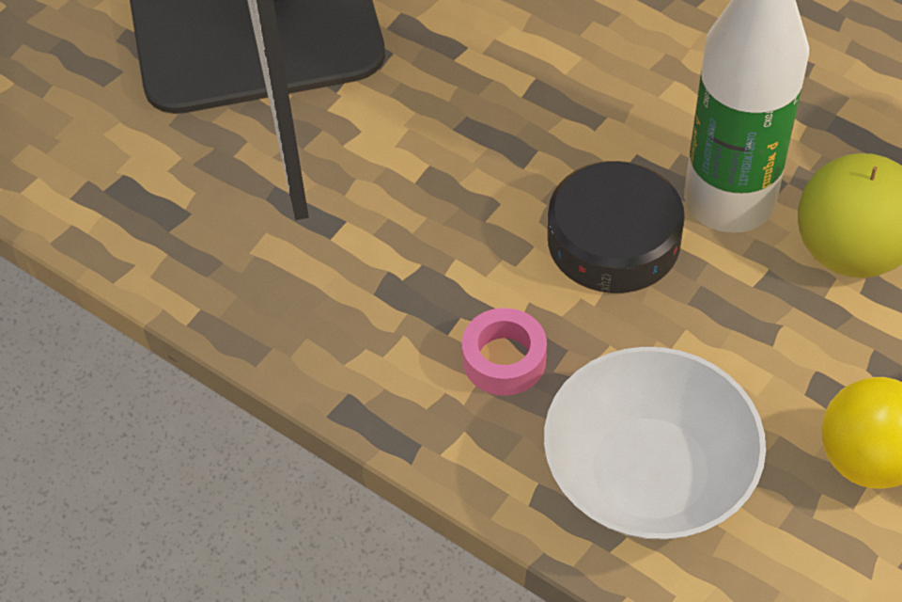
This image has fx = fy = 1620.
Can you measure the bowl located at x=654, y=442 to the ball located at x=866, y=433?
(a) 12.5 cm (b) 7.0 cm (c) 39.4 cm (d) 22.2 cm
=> (a)
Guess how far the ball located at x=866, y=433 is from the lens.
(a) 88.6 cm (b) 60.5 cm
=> (a)
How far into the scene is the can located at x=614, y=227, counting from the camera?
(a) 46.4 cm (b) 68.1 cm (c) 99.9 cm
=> (c)
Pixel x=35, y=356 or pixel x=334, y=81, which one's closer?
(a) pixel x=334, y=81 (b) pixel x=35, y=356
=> (a)
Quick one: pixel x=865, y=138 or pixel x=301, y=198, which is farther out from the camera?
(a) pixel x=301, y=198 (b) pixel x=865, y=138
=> (b)
